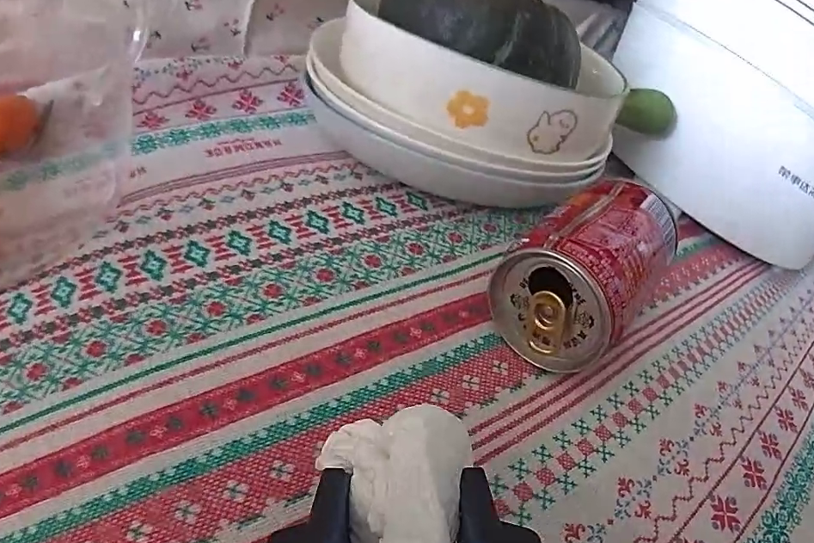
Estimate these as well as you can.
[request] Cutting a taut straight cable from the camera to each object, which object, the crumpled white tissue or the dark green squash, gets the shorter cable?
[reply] the crumpled white tissue
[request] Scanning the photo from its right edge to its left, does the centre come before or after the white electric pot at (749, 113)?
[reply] after
